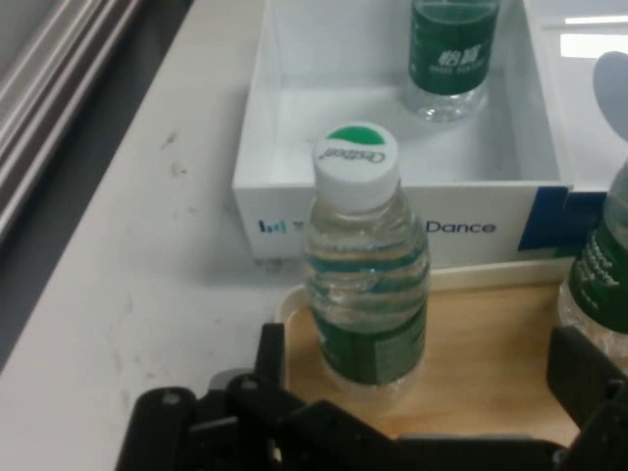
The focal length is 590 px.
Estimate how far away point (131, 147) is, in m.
0.505
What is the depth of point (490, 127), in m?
0.474
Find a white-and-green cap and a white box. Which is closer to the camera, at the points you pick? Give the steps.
White-and-green cap: at (356, 157), depth ≈ 21.5 cm
White box: at (481, 166), depth ≈ 45.3 cm
Depths: 21.5 < 45.3
Closer to the camera: white-and-green cap
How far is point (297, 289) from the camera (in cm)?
38.1
